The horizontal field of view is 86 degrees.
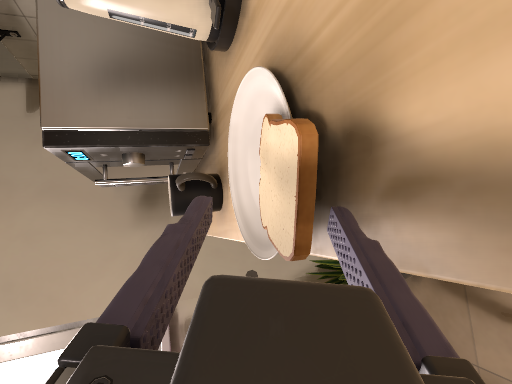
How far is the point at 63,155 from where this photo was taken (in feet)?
1.63

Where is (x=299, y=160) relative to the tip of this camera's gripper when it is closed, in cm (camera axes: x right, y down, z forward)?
(1.8, -3.3, 0.1)

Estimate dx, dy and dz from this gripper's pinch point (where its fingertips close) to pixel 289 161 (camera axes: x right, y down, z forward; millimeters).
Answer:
(13, -34, 15)

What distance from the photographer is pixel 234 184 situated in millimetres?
382

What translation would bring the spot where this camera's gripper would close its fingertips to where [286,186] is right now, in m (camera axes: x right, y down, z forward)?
(0.012, -0.017, 0.022)

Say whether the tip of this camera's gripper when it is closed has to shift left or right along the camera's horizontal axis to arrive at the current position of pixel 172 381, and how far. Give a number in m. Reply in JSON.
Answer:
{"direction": "left", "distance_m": 0.019}

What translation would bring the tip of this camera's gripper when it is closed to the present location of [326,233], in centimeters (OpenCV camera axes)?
(4.5, 1.8, 4.0)

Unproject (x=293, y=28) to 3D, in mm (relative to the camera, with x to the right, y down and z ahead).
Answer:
(32, -139, 233)

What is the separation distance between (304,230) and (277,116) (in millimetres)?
110

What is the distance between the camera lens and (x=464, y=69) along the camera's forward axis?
0.11 metres

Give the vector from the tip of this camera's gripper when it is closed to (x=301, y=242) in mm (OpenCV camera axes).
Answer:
(22, 20, 15)

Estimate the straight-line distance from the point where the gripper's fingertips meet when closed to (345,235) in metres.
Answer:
0.05

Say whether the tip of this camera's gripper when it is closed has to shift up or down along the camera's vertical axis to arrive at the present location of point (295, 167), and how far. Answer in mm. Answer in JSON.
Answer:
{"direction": "up", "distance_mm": 29}

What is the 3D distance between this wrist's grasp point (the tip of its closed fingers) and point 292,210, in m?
0.02

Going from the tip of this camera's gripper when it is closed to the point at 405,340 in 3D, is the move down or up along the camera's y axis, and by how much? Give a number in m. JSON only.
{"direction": "down", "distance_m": 0.029}

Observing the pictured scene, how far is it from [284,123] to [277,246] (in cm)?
9.2

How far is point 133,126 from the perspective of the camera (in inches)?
19.34

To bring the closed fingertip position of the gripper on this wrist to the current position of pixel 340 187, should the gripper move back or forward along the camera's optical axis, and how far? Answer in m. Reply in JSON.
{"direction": "forward", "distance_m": 0.021}

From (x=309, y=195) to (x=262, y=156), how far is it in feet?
0.33

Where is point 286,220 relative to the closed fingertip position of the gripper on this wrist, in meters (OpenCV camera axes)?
(0.013, 0.007, 0.025)
